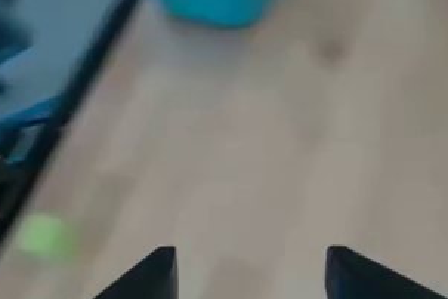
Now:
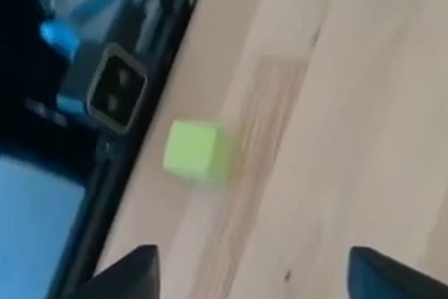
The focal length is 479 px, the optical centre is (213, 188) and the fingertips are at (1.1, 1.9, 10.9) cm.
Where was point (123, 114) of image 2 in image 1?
out of view
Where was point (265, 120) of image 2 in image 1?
[101, 219]
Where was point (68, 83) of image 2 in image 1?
out of view
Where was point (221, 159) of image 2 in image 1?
[66, 245]
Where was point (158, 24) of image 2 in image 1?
[32, 144]
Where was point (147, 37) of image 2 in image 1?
[19, 154]
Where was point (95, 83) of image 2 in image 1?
out of view
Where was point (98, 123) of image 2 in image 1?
out of view
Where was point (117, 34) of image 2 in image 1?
[2, 147]
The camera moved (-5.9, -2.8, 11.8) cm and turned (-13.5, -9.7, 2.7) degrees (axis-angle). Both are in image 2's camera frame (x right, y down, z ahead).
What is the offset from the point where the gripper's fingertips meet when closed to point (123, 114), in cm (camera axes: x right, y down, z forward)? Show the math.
In image 1: out of view, so can't triangulate
Estimated depth ≈ 30.6 cm
Right of the camera = (x − centre x) × depth ÷ focal length = (123 − 213) × 30.6 ÷ 479 = -5.7 cm
Down from the camera = (y − centre y) × depth ÷ focal length = (114 − 188) × 30.6 ÷ 479 = -4.7 cm
Offset = (right, down, depth) − fingertips = (-5.7, -4.7, 30.6) − (1.1, 1.9, 10.9) = (-6.8, -6.6, 19.7) cm
Between the fingers? no
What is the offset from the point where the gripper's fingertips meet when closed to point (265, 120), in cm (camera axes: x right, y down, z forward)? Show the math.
In image 1: (101, 219)
Lens distortion: small
With the camera's turn undone = (101, 219) rotated by (13.5, 9.7, -2.7) degrees = (182, 109)
Shift in x = 182 − 265 = -83 px
Pixels from centre = 182 − 213 = -31 px
Depth = (focal length × move right − pixels from centre × move ahead) ÷ shift = (479 × (-5.9) − (-31) × 11.8) ÷ (-83) = (-2826.1 − (-365.8)) ÷ (-83) = -2460.3 ÷ (-83) = 29.6 cm
Right of the camera = (x − centre x) × depth ÷ focal length = (265 − 213) × 29.6 ÷ 479 = 3.2 cm
Down from the camera = (y − centre y) × depth ÷ focal length = (120 − 188) × 29.6 ÷ 479 = -4.2 cm
Offset = (right, down, depth) − fingertips = (3.2, -4.2, 29.6) − (1.1, 1.9, 10.9) = (2.1, -6.1, 18.7) cm
Between the fingers? no
